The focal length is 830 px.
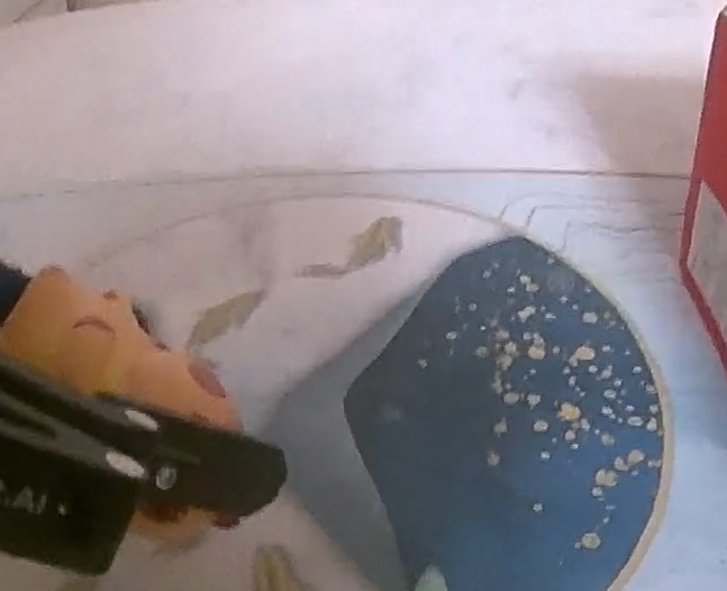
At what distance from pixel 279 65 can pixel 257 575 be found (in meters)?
0.357

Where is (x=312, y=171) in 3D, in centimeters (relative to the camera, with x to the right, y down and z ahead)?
(-2.4, -5.9, 39.2)

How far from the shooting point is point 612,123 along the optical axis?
0.418 metres

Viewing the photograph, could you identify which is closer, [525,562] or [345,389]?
[525,562]

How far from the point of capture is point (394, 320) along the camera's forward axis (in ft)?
0.985

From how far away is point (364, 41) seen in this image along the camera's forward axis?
0.525m

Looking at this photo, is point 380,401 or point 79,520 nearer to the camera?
point 79,520

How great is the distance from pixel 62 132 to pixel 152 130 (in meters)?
0.062

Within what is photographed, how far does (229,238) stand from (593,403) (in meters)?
0.169

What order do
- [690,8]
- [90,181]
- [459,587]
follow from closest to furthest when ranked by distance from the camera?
[459,587], [90,181], [690,8]

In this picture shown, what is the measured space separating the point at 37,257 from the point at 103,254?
3.4cm

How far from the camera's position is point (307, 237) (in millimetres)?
348

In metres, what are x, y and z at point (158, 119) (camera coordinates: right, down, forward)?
(-0.114, -0.101, 0.457)

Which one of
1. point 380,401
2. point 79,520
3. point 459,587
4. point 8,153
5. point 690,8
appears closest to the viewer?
point 79,520

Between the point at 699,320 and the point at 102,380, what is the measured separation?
21.3cm

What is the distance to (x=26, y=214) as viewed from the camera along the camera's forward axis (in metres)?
0.392

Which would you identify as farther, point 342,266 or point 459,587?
point 342,266

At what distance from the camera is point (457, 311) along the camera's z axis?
0.302 meters

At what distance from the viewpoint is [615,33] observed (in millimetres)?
524

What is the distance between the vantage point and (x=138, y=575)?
0.222m

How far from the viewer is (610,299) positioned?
303 millimetres

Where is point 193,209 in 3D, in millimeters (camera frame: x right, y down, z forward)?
(-77, -40, 375)

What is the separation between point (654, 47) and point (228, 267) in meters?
0.326
